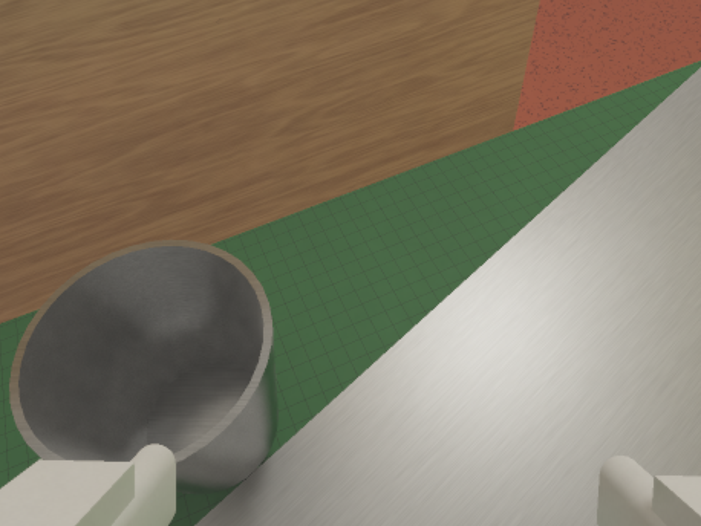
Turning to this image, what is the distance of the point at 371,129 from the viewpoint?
22.38 inches

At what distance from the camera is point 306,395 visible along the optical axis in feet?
0.85

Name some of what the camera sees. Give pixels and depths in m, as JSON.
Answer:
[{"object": "cup", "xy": [153, 364], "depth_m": 0.250}]

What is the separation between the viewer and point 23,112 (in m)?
0.41

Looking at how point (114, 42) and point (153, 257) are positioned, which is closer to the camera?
point (153, 257)

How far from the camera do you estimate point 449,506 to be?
22.5 centimetres

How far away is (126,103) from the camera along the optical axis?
1.450ft

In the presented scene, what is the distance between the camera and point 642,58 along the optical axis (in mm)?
1466

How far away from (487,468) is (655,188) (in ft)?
0.62

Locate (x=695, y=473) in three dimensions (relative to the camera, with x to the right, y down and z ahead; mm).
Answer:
(141, 86, 224)

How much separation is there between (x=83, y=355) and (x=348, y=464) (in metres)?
0.12

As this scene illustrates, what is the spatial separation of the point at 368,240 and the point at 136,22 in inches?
9.66

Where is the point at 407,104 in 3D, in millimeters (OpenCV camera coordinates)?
(58, -160, 564)

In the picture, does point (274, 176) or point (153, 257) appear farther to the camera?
point (274, 176)

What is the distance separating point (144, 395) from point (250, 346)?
5.5cm

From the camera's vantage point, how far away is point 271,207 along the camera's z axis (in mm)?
595

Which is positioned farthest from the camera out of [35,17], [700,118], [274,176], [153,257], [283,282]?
[274,176]

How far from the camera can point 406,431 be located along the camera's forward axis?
9.60 inches
